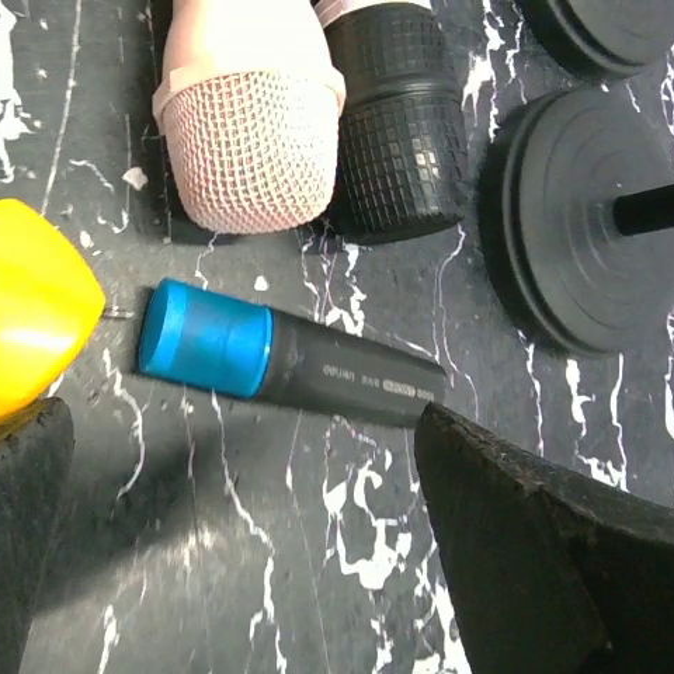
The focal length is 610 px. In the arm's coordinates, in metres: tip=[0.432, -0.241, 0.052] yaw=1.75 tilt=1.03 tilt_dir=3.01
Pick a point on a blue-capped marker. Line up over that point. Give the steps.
Blue-capped marker: pixel (223, 344)
Going straight down, the gripper lands at: (193, 411)
Offset right in the picture ~ 0.002 m
Offset up in the picture ~ 0.018 m
Picture right, in the arm's axes = (cos(yaw), sin(yaw)) = (cos(1.75), sin(1.75)) = (-0.178, 0.984)
Picture up, in the arm's axes = (-sin(yaw), cos(yaw)) = (-0.984, -0.178)
Move = offset right * picture right + offset up * picture up = 0.002 * (-0.178, 0.984) + 0.018 * (-0.984, -0.178) = (-0.018, -0.001) m
Target = tip + move = (0.432, -0.241) + (-0.018, -0.001) = (0.414, -0.242) m
Distance to move = sqrt((-0.018)**2 + (-0.001)**2) = 0.018 m
Lined up to begin with (within 0.02 m)? 0.018 < 0.02, so yes
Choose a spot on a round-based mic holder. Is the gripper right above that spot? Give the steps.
Round-based mic holder: pixel (587, 207)
Going straight down, the gripper lands at: (193, 411)
Offset right in the picture ~ 0.152 m
Offset up in the picture ~ 0.076 m
Picture right, in the arm's axes = (cos(yaw), sin(yaw)) = (cos(1.75), sin(1.75)) = (-0.178, 0.984)
Picture up, in the arm's axes = (-sin(yaw), cos(yaw)) = (-0.984, -0.178)
Move = offset right * picture right + offset up * picture up = 0.152 * (-0.178, 0.984) + 0.076 * (-0.984, -0.178) = (-0.102, 0.136) m
Target = tip + move = (0.432, -0.241) + (-0.102, 0.136) = (0.330, -0.105) m
Distance to move = sqrt((-0.102)**2 + 0.136**2) = 0.170 m
Lined up (within 0.02 m)? 0.170 >= 0.02, so no
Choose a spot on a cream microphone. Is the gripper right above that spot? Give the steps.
Cream microphone: pixel (247, 101)
Going straight down, the gripper lands at: (193, 411)
Offset right in the picture ~ -0.005 m, ignoring height (the point only appears right of the landing spot because of the viewpoint)
Offset up in the picture ~ 0.073 m
Picture right, in the arm's axes = (cos(yaw), sin(yaw)) = (cos(1.75), sin(1.75)) = (-0.178, 0.984)
Picture up, in the arm's axes = (-sin(yaw), cos(yaw)) = (-0.984, -0.178)
Move = offset right * picture right + offset up * picture up = -0.005 * (-0.178, 0.984) + 0.073 * (-0.984, -0.178) = (-0.071, -0.018) m
Target = tip + move = (0.432, -0.241) + (-0.071, -0.018) = (0.361, -0.259) m
Distance to move = sqrt((-0.071)**2 + (-0.018)**2) = 0.073 m
Lined up (within 0.02 m)? 0.073 >= 0.02, so no
